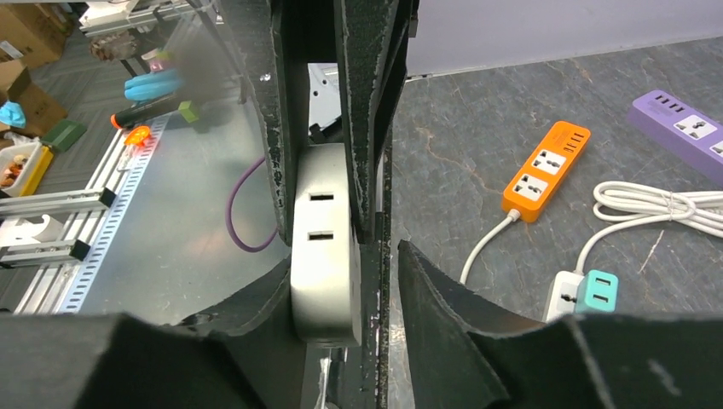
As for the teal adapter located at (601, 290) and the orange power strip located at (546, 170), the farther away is the orange power strip.
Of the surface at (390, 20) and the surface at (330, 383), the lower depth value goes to the surface at (390, 20).
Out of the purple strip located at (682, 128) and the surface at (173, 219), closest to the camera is the purple strip located at (682, 128).
